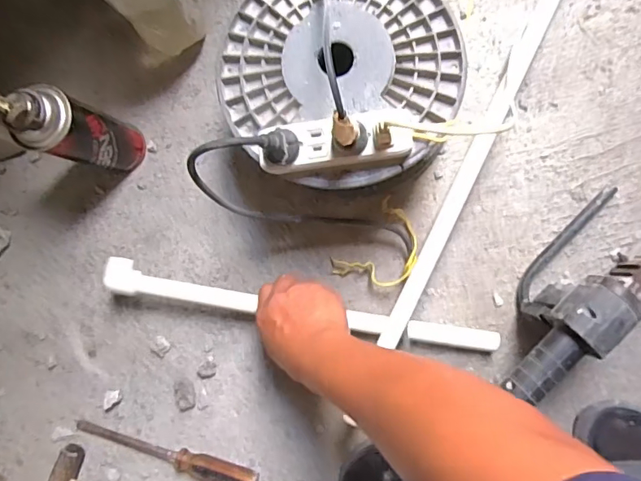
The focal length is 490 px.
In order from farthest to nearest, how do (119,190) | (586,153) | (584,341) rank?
(119,190) → (586,153) → (584,341)

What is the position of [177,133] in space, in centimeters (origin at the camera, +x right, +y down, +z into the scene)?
(-18.7, -14.3, 64.2)

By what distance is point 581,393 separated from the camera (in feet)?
1.898

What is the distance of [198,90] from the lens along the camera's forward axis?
0.647m

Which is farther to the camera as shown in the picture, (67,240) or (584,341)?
(67,240)

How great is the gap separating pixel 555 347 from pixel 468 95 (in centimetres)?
30.8

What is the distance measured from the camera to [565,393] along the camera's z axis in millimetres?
577

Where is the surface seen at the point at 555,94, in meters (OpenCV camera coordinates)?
(0.285, -0.179, 0.580)

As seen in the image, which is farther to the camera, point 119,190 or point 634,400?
point 119,190

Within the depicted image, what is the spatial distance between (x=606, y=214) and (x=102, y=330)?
0.638 meters

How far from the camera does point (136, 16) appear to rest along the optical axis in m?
0.525

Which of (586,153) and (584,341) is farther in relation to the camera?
(586,153)

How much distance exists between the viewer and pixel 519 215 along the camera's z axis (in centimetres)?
58.2

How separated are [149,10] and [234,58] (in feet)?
0.372

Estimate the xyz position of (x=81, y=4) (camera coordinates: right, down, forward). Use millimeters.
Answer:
(-336, -334, 675)

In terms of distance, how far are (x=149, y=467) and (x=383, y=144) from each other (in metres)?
0.505

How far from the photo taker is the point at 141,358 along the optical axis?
65.0cm

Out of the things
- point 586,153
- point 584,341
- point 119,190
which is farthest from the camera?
point 119,190

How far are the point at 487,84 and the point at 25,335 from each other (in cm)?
67.9

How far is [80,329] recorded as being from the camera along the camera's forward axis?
2.162ft

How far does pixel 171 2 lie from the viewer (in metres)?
0.512

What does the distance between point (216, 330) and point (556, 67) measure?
20.77 inches

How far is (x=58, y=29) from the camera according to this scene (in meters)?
0.684
